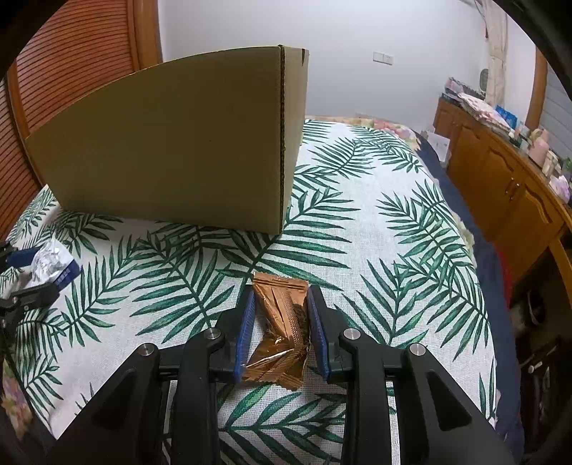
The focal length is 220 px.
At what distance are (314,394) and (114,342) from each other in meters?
0.13

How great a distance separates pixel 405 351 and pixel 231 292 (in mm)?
102

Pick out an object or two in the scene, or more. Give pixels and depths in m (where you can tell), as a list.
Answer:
- wooden cabinet (501, 179)
- copper-coloured foil snack wrapper (282, 322): 0.104 m

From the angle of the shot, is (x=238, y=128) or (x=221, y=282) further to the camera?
(x=221, y=282)

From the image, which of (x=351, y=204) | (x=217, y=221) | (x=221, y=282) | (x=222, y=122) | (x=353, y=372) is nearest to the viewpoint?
(x=353, y=372)

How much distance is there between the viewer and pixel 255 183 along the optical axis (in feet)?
0.41

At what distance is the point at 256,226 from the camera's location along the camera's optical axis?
15.6 centimetres

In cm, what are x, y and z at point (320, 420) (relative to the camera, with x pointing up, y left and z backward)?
(-9.1, -2.0, -8.0)

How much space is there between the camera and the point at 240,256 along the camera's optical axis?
0.15 metres

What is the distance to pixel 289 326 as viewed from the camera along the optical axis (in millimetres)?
103

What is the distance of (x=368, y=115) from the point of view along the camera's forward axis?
1646 mm

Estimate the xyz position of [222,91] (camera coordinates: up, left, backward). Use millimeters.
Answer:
(68, 27, -84)

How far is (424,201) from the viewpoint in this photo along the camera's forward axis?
0.628 ft

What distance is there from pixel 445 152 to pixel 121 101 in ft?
6.46

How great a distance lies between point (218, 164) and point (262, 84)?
53 mm

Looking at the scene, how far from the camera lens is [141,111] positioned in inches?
3.58

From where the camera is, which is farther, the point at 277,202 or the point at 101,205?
the point at 101,205

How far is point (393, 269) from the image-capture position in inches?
5.51
